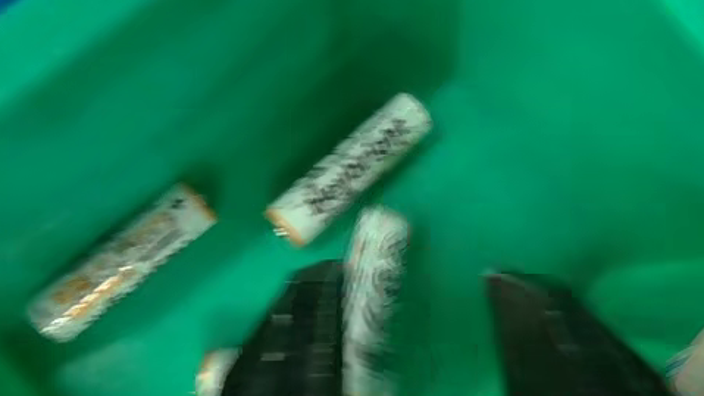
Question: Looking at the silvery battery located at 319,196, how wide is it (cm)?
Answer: Close to 1.3 cm.

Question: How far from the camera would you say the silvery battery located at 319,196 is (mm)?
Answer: The camera is 145 mm from the silvery battery located at 319,196.

